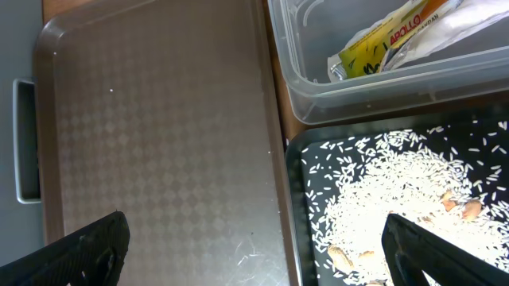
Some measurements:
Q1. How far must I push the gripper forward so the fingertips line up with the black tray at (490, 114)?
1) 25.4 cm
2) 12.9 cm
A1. 2

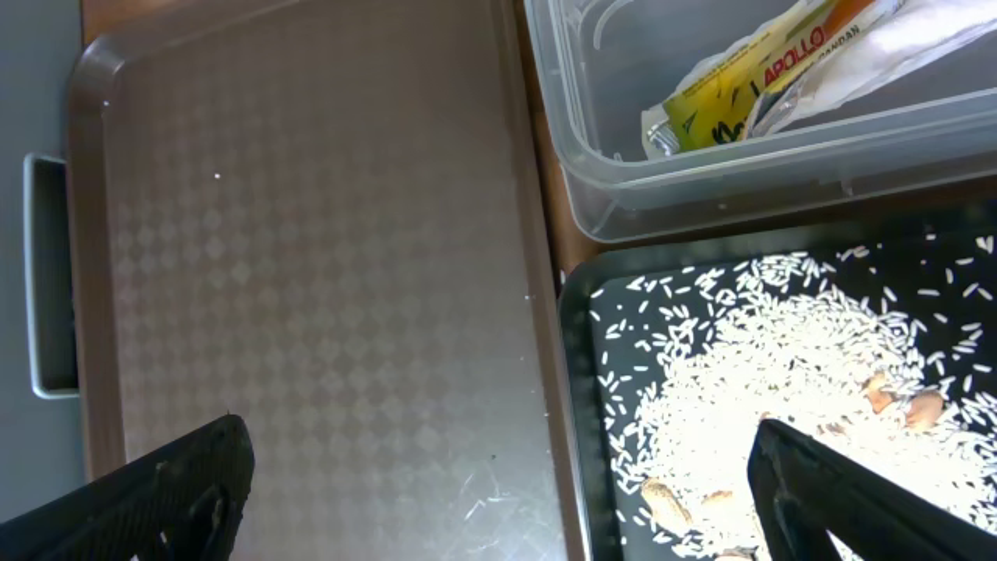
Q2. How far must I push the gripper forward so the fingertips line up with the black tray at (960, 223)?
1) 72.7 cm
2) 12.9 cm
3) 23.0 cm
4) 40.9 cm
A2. 2

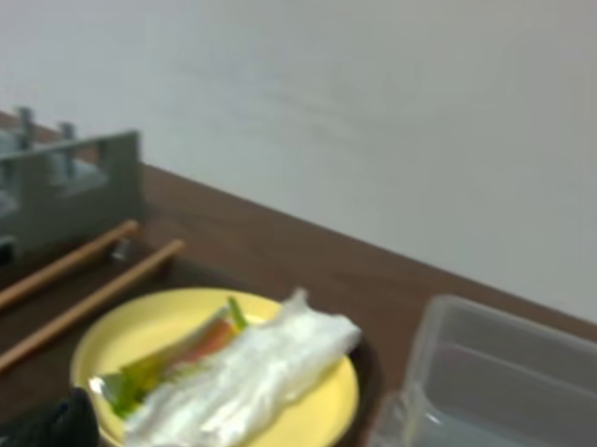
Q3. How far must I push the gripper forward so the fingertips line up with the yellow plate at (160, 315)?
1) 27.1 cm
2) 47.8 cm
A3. 1

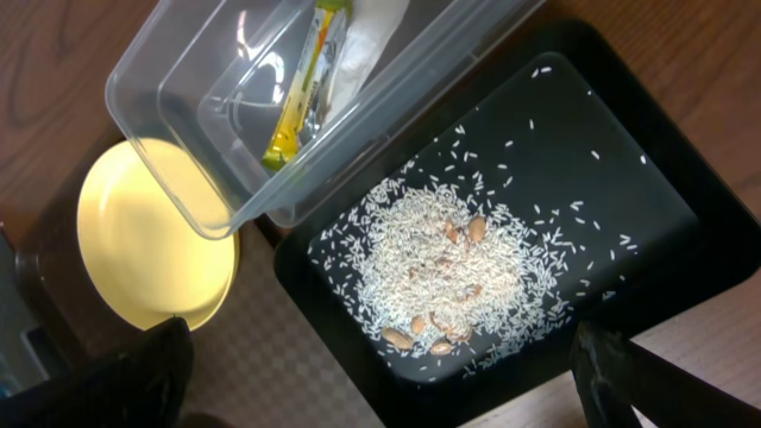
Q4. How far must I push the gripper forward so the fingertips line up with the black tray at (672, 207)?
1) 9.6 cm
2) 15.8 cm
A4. 2

